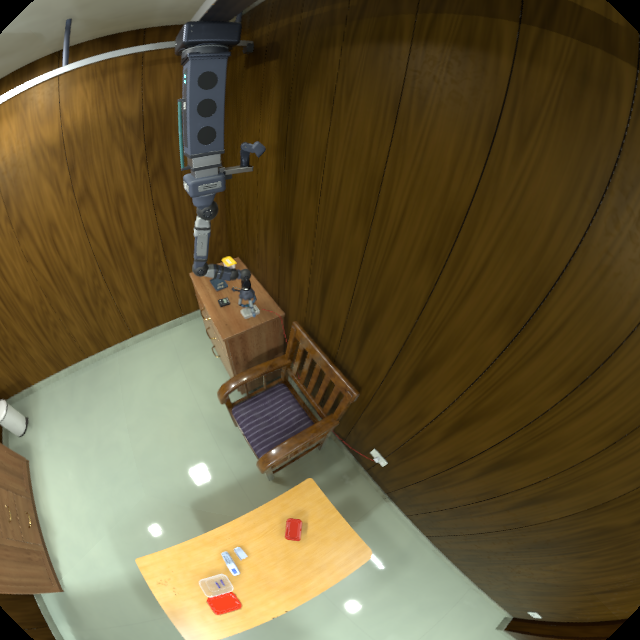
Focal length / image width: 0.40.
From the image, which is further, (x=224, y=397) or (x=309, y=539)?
(x=224, y=397)

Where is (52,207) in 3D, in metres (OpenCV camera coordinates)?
(-1.901, -0.799, 0.995)

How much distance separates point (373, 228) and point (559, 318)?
2.119ft

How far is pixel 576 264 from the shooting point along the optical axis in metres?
0.36

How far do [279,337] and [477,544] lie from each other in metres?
1.92

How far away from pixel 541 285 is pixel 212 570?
69.98 inches

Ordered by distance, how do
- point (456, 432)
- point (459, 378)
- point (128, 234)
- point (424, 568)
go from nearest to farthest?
point (459, 378)
point (456, 432)
point (424, 568)
point (128, 234)

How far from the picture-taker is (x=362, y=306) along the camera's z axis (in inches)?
41.46

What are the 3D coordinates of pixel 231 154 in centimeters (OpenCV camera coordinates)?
(-64.7, -121.0, 154.9)

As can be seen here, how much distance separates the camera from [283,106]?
917mm

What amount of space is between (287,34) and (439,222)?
114.2 cm

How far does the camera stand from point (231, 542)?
939mm

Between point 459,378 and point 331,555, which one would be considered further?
point 331,555

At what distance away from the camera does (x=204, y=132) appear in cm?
76.3

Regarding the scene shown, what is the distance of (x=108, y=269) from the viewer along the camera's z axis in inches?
63.92

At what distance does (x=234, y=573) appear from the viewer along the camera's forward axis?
80.1 cm

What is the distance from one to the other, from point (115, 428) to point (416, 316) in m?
2.42

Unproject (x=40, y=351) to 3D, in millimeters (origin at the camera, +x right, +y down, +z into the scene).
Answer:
(-2701, 304, 1429)

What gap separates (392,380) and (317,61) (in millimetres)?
1370

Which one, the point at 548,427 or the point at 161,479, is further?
the point at 161,479

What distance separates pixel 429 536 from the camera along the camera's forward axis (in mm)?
1250

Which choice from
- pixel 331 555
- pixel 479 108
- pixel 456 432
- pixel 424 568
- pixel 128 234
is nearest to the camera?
pixel 479 108

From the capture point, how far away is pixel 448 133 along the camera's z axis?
48.3cm
